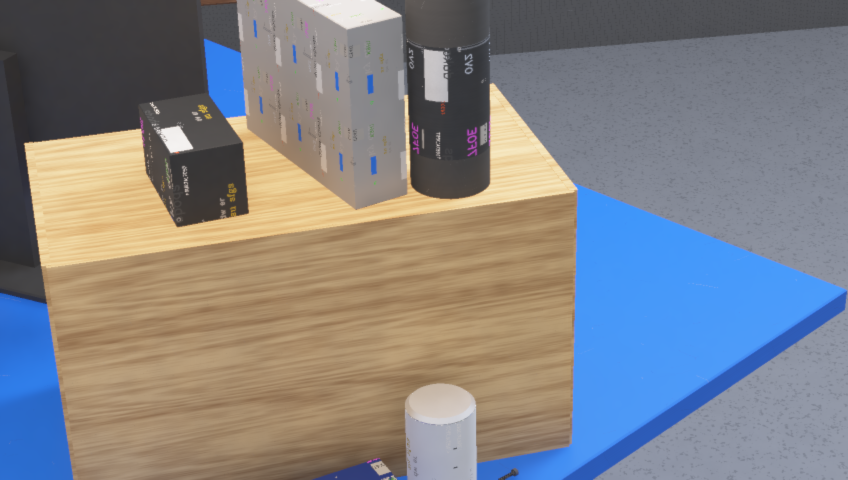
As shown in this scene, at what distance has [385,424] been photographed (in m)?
1.623

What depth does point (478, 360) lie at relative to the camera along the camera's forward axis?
63.67 inches

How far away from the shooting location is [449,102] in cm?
150.6

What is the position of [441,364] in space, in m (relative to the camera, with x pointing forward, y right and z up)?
(1.608, 0.017, -0.120)

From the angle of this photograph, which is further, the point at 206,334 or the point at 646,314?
the point at 646,314

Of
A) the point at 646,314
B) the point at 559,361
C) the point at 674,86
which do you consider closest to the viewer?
the point at 559,361

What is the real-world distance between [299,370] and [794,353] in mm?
1931

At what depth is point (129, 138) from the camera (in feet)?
5.541

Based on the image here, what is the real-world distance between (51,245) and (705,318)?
781 mm

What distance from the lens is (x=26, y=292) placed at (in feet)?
6.497

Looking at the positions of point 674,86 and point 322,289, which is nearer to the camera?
point 322,289

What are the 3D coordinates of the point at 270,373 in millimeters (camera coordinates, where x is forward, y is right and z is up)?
(1562, -143, -125)

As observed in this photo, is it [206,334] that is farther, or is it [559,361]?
[559,361]

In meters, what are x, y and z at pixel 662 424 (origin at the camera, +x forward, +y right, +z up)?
(1.755, 0.250, -0.194)

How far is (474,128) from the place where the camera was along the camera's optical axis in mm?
1526

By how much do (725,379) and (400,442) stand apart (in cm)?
39.9

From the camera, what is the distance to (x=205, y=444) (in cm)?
157.9

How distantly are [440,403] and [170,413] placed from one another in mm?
251

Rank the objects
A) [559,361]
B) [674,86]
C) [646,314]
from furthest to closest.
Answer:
[674,86], [646,314], [559,361]

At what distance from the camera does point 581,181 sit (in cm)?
399.9

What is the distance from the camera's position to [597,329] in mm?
1894

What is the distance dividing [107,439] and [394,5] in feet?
10.416

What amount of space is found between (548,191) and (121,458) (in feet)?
1.542
